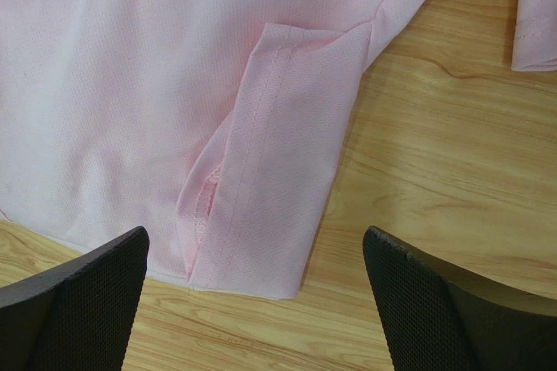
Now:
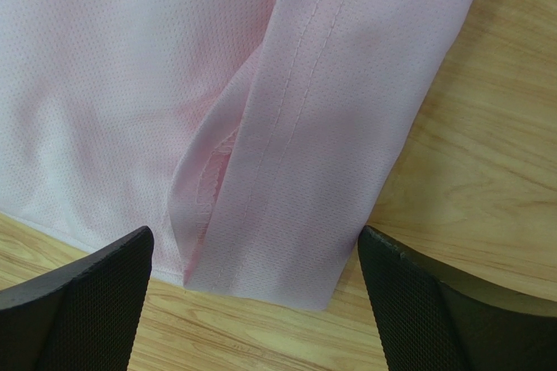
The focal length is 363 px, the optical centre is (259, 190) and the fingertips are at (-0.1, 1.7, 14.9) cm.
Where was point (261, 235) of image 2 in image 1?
[242, 239]
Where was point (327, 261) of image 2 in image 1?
[292, 259]
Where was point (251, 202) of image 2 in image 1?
[234, 215]
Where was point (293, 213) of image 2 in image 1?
[264, 222]
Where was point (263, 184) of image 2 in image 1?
[241, 202]
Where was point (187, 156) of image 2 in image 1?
[188, 184]
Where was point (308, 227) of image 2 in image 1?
[276, 232]
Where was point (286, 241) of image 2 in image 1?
[260, 242]
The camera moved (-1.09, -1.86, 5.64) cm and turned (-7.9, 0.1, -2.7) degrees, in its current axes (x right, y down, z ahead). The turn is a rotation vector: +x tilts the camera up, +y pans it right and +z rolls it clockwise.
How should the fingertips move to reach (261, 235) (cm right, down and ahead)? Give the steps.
Match in image 1: (242, 239)
Lens distortion: small
Without the rotation = (242, 239) rotated by (7.9, -0.1, 2.7) degrees = (240, 188)
Parallax in y = 188 − 235 = -47 px
Pixels from centre = 188 − 190 = -2 px
Depth = (focal length × move down − pixels from centre × move ahead) / parallax = (363 × (-1.86) − (-2) × 5.64) / (-47) = (-675.18 − (-11.28)) / (-47) = -663.9 / (-47) = 14.1 cm
Right of the camera = (x − centre x) × depth / focal length = (261 − 259) × 14.1 / 363 = 0.1 cm
Down from the camera = (y − centre y) × depth / focal length = (235 − 190) × 14.1 / 363 = 1.7 cm
From the fingertips = (right, down, depth) − fingertips = (0.1, 1.7, 14.1) − (-0.1, 1.7, 14.9) = (0.2, 0.0, -0.8) cm
If I closed now, would that point be between the fingertips? yes
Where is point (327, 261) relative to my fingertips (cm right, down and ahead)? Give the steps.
Match in image 1: (292, 259)
Lens distortion: small
Without the rotation = (292, 259) rotated by (7.9, -0.1, 2.7) degrees = (289, 210)
Parallax in y = 210 − 261 = -51 px
Pixels from centre = 210 − 190 = 20 px
Depth = (focal length × move down − pixels from centre × move ahead) / parallax = (363 × (-1.86) − 20 × 5.64) / (-51) = (-675.18 − 112.8) / (-51) = -787.98 / (-51) = 15.5 cm
Right of the camera = (x − centre x) × depth / focal length = (327 − 259) × 15.5 / 363 = 2.9 cm
Down from the camera = (y − centre y) × depth / focal length = (261 − 190) × 15.5 / 363 = 3.0 cm
From the fingertips = (right, down, depth) − fingertips = (2.9, 3.0, 15.5) − (-0.1, 1.7, 14.9) = (3.0, 1.3, 0.6) cm
If I closed now, would that point be between the fingertips? maybe
